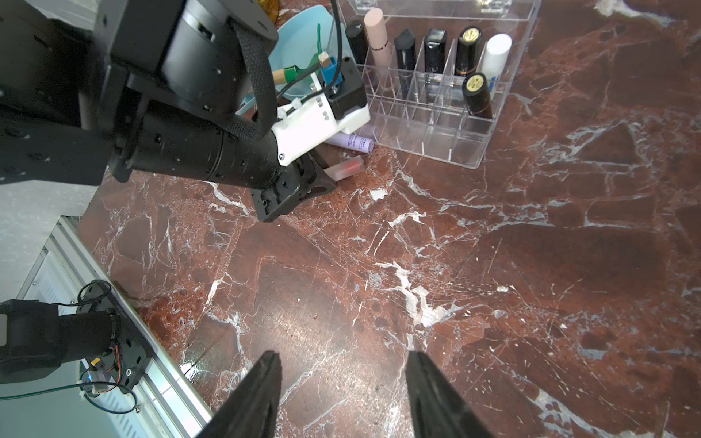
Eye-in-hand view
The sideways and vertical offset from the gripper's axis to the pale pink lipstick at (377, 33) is 3.2 centimetres to the right and 13.3 centimetres up.
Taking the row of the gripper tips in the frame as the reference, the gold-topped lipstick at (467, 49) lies above it.
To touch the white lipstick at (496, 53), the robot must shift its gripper 13.3 centimetres to the right, 11.4 centimetres up and 19.2 centimetres forward.
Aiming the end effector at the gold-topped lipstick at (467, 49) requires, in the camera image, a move up.
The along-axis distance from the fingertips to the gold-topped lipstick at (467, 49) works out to 19.7 centimetres.
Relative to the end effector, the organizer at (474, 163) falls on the right.
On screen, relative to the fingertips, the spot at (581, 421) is lower.
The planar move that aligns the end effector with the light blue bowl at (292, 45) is 8.2 centimetres to the left and 14.5 centimetres up.
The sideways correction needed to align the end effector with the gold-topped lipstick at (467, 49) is 10.9 centimetres to the right.
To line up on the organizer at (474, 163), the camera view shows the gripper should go up.
